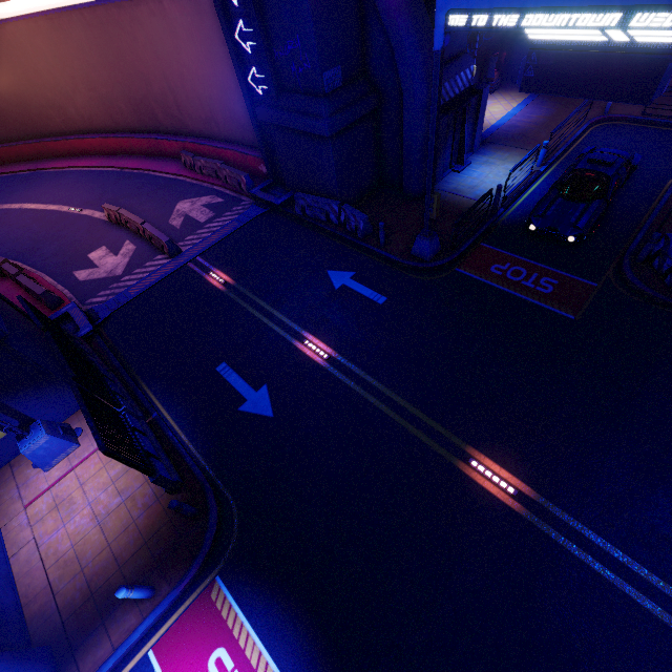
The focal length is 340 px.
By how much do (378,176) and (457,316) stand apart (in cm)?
900

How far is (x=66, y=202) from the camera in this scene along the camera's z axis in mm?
21656

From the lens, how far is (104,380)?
10.4m

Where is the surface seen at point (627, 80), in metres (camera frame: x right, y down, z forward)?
(5.51, -4.84, 6.36)

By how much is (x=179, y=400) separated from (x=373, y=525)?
7115 millimetres

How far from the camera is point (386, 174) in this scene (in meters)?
16.1

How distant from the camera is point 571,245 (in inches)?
491

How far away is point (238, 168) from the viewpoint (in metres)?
20.1

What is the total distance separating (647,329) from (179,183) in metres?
23.7

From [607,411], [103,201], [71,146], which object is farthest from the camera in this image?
[71,146]

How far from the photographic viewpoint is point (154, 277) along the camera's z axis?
15094 mm

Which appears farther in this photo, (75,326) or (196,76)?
(196,76)

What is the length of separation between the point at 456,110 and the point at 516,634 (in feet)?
57.4

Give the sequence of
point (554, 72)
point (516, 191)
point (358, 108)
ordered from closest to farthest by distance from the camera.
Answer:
point (554, 72), point (358, 108), point (516, 191)

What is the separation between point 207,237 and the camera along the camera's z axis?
16.4 meters

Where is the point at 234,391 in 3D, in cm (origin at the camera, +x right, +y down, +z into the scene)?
(-327, 178, 1084)

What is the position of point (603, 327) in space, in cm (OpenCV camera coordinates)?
(810, -27, 1019)

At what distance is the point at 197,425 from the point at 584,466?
34.1 feet

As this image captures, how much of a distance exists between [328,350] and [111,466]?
7184 mm

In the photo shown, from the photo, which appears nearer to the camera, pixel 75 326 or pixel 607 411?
pixel 607 411

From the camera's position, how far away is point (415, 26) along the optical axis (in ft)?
36.9

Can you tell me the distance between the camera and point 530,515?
758 centimetres

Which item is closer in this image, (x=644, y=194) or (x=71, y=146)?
(x=644, y=194)
